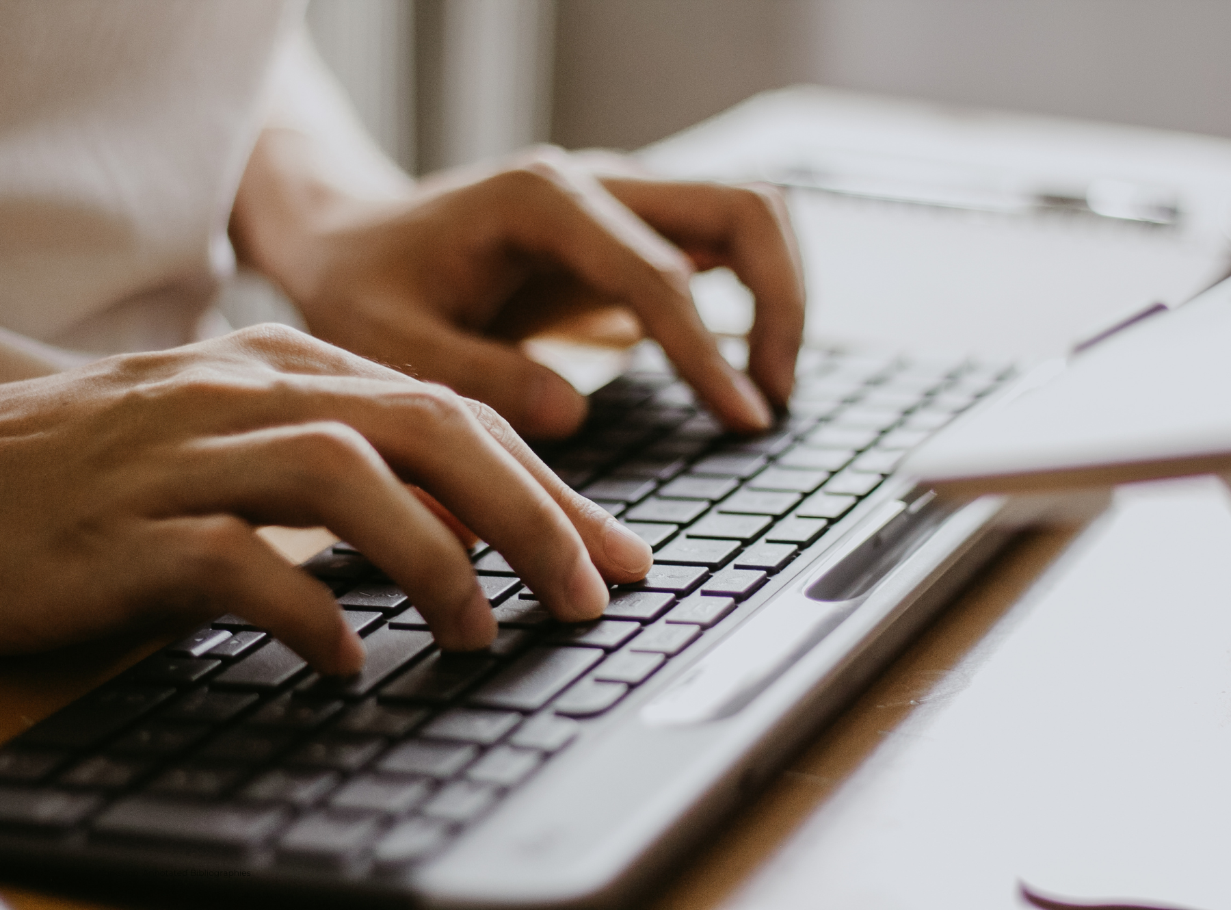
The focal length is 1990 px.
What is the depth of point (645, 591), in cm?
42.1
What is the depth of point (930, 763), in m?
0.39
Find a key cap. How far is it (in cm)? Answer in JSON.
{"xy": [192, 824], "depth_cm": 33.8}
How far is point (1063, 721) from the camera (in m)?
0.41
